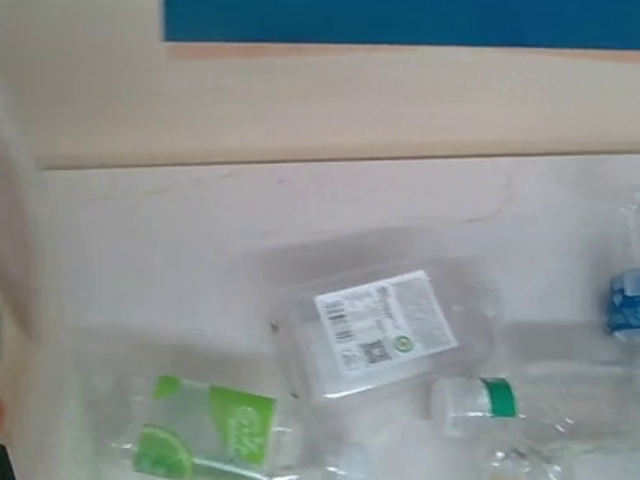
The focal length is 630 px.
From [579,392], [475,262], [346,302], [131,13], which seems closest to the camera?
[131,13]

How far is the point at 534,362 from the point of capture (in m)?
0.491

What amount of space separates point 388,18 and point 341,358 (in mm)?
230

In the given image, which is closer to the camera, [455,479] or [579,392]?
[455,479]

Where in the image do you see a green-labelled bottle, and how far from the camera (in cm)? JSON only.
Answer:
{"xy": [205, 431], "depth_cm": 36.4}

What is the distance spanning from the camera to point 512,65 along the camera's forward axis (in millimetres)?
491

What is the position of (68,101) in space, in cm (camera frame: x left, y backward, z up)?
(17.8, -44.5, 9.8)

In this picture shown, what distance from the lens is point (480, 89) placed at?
1.673 ft

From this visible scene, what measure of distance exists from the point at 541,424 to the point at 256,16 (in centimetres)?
33.4

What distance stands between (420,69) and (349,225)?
0.442 ft

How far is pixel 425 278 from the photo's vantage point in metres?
0.450

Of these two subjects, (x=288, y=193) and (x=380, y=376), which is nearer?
(x=380, y=376)

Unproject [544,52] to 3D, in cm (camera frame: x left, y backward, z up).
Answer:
(-17.2, -48.4, 14.4)

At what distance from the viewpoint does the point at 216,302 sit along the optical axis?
18.35 inches

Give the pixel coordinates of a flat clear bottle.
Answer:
[581, 406]

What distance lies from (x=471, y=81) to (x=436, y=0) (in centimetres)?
9.6

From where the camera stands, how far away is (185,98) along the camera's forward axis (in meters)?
0.462

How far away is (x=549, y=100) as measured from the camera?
53.8 cm

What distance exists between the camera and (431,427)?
17.70 inches
